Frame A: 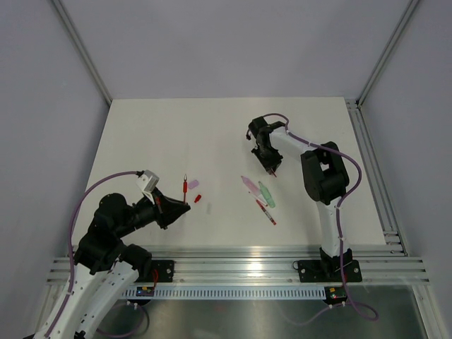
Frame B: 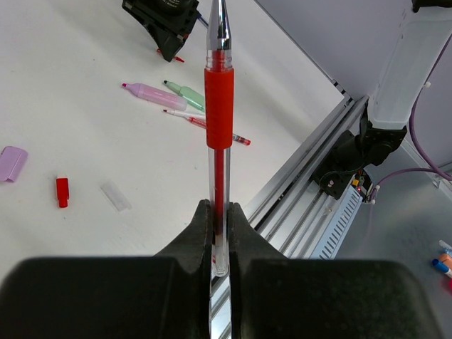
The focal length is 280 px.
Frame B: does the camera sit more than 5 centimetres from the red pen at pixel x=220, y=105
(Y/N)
Y
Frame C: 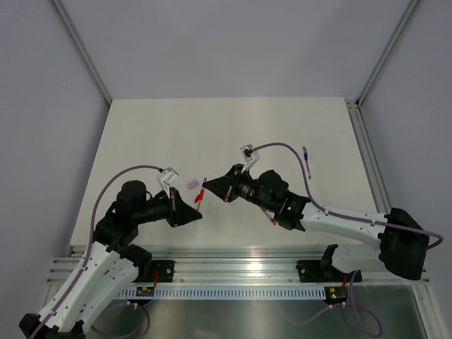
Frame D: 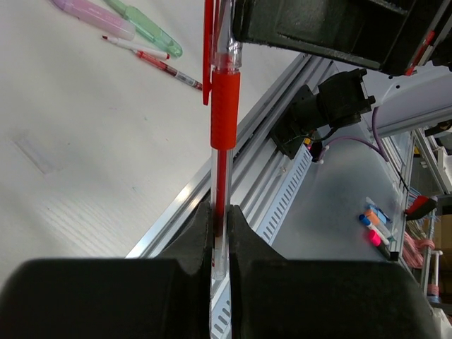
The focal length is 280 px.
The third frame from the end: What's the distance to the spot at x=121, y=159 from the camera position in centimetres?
37.8 centimetres
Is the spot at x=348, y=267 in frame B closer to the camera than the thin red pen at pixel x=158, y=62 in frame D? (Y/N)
Y
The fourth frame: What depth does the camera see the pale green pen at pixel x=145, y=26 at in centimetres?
35.8 centimetres
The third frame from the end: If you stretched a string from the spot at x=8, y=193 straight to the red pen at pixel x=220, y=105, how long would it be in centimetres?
31.9 centimetres
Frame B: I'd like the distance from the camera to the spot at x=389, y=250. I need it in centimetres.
53.8 centimetres
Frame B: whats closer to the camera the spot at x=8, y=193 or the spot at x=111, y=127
The spot at x=8, y=193
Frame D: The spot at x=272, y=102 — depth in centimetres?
52.9 centimetres
